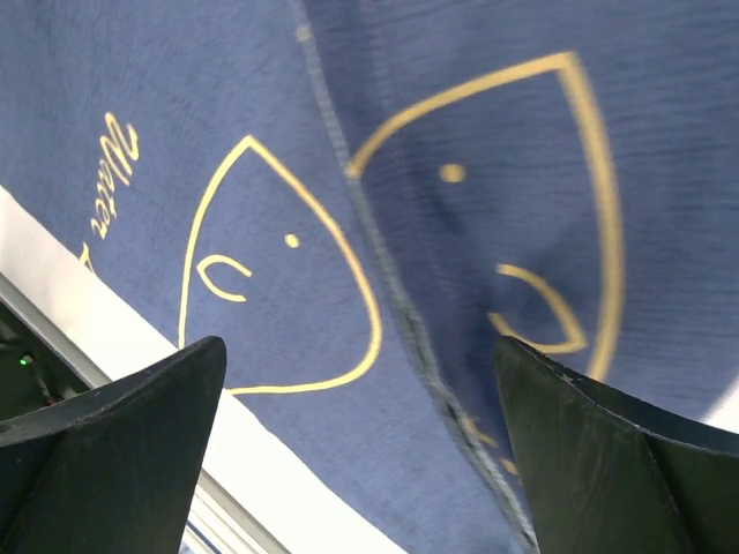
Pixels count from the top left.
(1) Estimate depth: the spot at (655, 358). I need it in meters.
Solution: 0.153 m.
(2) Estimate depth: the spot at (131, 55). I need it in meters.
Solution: 0.201 m.
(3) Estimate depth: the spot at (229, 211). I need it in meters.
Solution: 0.215 m.
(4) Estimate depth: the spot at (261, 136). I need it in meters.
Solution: 0.188 m.
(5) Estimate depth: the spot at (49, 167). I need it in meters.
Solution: 0.268 m.
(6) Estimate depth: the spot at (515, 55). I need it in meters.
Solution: 0.134 m.
